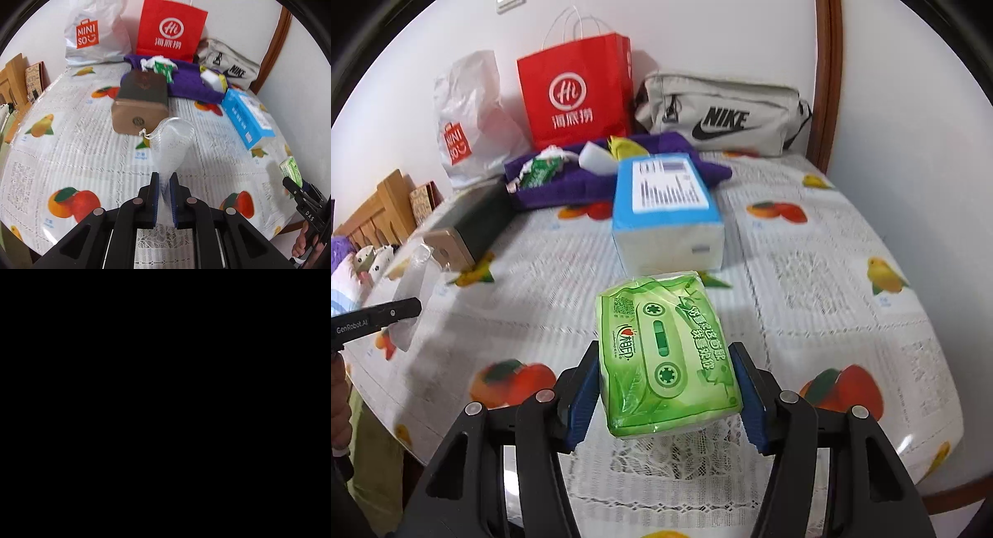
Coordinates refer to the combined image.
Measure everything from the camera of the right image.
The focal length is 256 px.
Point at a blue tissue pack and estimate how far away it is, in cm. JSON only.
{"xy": [666, 215], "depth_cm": 19.6}
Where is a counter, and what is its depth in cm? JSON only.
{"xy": [807, 290], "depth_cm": 20.9}
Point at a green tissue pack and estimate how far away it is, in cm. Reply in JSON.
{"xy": [666, 356], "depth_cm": 9.9}
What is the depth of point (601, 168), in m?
0.305
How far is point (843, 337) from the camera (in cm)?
17.2
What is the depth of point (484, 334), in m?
0.185
